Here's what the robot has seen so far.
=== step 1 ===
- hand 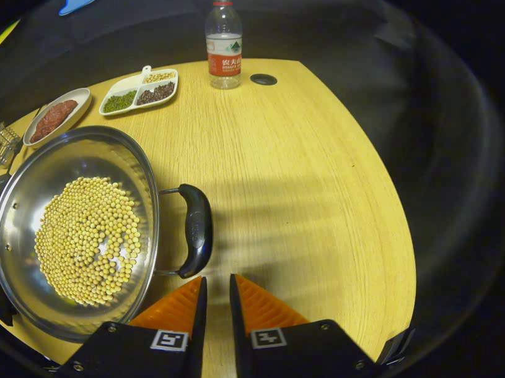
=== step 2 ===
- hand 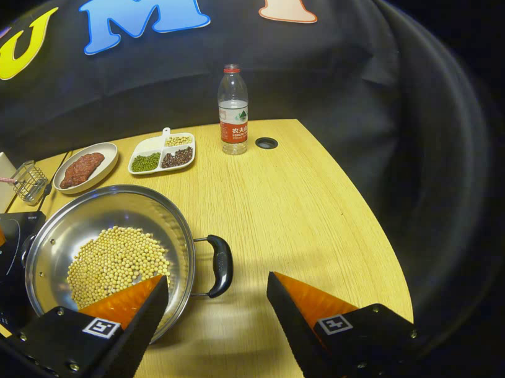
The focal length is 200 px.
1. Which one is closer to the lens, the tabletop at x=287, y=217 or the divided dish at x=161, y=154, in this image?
The tabletop.
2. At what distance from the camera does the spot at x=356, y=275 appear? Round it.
0.23 meters.
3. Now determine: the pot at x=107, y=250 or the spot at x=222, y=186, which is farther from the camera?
The spot at x=222, y=186.
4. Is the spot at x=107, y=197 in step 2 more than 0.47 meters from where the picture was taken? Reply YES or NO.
NO.
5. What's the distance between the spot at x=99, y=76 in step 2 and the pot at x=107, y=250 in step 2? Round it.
0.51 meters.
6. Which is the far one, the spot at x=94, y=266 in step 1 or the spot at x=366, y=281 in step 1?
The spot at x=366, y=281 in step 1.
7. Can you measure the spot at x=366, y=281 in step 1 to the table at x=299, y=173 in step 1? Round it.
0.17 meters.
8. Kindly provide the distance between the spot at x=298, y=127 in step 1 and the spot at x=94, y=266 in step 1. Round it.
0.35 meters.
